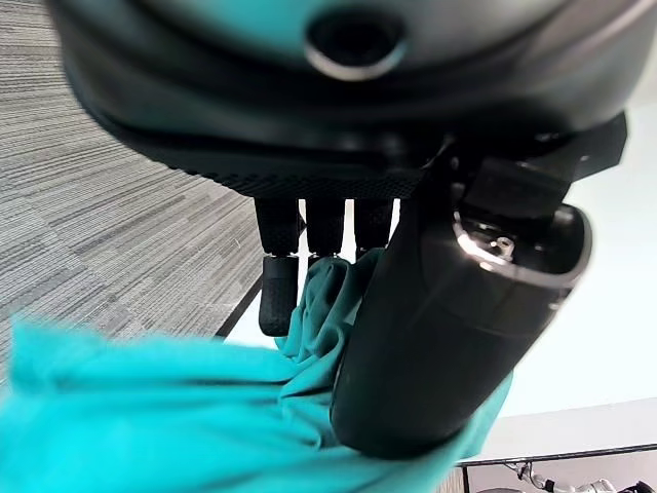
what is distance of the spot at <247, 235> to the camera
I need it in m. Close to 1.179 m.
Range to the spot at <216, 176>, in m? Its depth is about 0.070 m.
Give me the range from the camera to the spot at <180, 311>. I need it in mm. Its depth is about 821 mm.
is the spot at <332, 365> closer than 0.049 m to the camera Nope
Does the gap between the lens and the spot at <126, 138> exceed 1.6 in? Yep
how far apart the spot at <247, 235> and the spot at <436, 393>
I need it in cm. That's roughly 118.2 cm.
